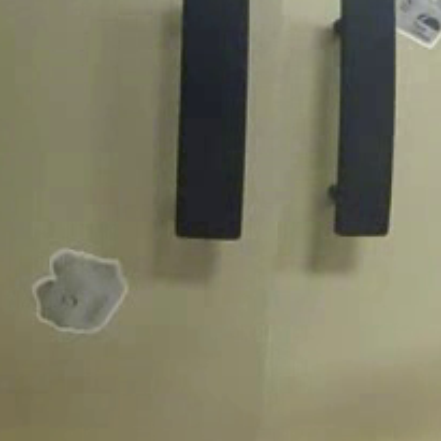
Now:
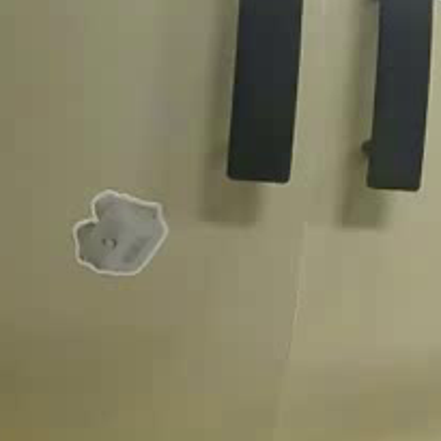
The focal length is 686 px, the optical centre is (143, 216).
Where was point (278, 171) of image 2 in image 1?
[230, 226]
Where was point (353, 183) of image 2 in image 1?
[320, 230]
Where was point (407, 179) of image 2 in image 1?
[375, 224]
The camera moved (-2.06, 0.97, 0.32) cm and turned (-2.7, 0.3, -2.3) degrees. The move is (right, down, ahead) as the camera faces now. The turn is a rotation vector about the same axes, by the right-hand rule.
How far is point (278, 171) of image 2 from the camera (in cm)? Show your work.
Same point in image 1: (230, 226)
Lens distortion: too large to triangulate
Depth ~ 32.1 cm
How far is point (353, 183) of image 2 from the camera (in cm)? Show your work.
Same point in image 1: (320, 230)
Lens distortion: too large to triangulate
Depth ~ 35.6 cm
